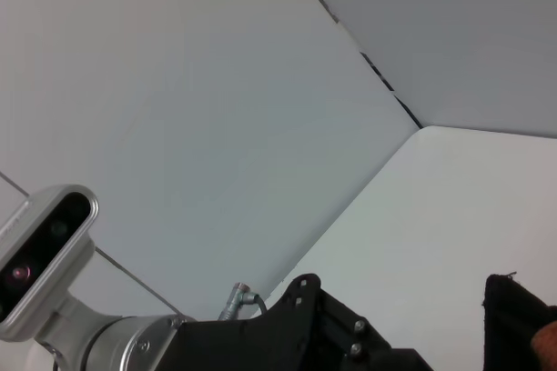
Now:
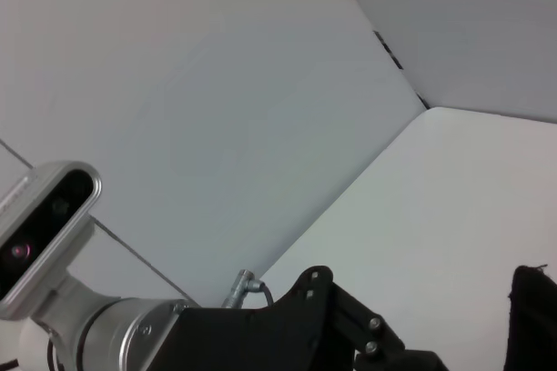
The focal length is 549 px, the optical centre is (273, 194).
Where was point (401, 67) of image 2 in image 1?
[392, 89]
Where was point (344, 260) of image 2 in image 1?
[342, 278]
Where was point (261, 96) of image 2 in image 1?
[256, 120]
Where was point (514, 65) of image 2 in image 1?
[499, 81]
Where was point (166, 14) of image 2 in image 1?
[160, 43]
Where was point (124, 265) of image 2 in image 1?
[124, 289]
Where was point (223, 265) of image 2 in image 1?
[223, 287]
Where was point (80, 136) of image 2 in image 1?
[79, 164]
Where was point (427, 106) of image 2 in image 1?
[420, 126]
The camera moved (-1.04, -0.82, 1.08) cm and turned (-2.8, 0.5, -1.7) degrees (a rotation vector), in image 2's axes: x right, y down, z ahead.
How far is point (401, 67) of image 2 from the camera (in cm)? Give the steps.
Match in image 1: (392, 89)
Lens distortion: small
Without the rotation = (392, 89) rotated by (2.8, -0.5, 1.7) degrees = (392, 65)
Disparity in x = 392 - 401 = -9 px, too small to triangulate
Depth by eye ≈ 75.6 cm
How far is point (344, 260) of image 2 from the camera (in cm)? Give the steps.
Match in image 1: (342, 278)
Lens distortion: small
Without the rotation = (342, 278) rotated by (2.8, -0.5, 1.7) degrees = (335, 253)
Disparity in x = 335 - 344 = -9 px, too small to triangulate
Depth by eye ≈ 63.7 cm
